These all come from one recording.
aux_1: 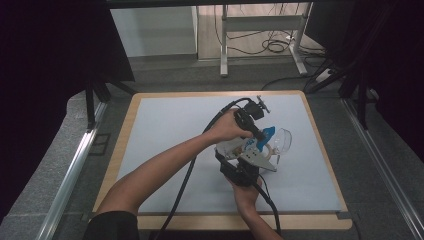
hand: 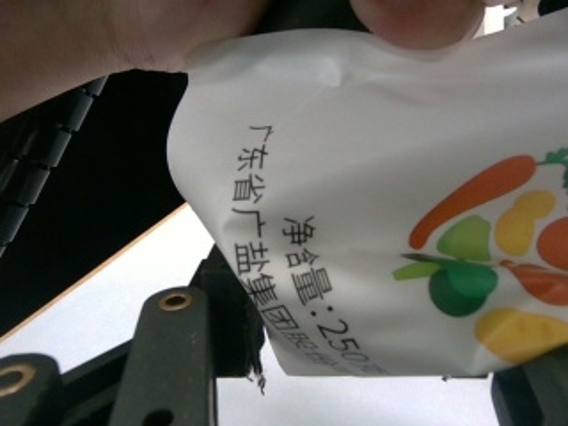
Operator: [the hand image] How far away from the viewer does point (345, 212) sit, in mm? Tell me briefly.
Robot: Looks like 63 millimetres.
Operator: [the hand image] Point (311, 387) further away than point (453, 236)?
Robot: yep
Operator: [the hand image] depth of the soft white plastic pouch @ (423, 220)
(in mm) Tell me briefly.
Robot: Around 62 millimetres.
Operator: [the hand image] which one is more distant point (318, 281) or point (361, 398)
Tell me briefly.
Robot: That would be point (361, 398).
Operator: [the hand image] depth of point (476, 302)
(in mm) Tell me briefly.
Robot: Roughly 59 millimetres.
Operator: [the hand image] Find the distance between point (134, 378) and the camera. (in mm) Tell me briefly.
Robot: Roughly 57 millimetres from the viewpoint.
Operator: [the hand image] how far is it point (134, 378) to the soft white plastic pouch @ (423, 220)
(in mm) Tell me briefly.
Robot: Estimated: 50 millimetres.
